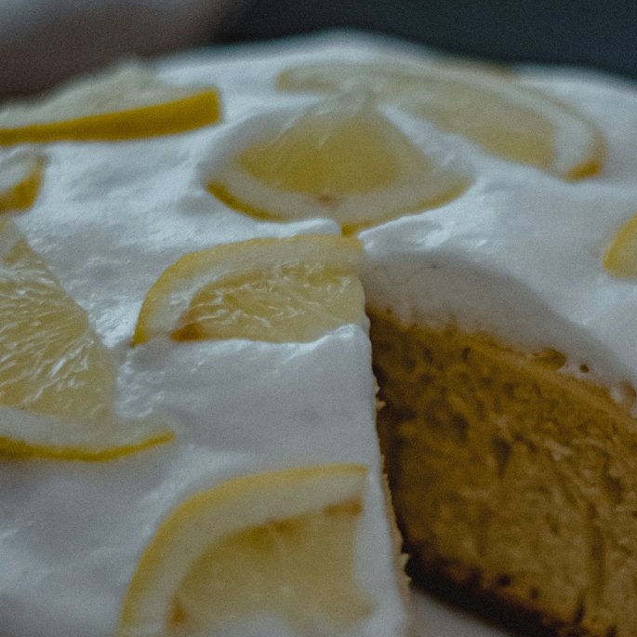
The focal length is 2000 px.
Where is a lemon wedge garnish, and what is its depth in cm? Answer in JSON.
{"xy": [464, 109], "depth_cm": 38.6}
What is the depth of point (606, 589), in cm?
36.6
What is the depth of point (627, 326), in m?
0.34
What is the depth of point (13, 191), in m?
0.36
